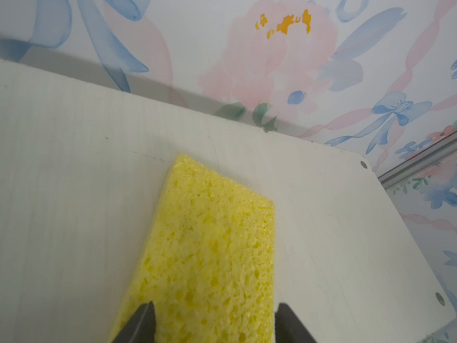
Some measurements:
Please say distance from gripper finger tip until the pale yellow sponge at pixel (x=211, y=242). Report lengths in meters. 0.040
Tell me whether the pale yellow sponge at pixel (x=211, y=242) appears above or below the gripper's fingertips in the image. above
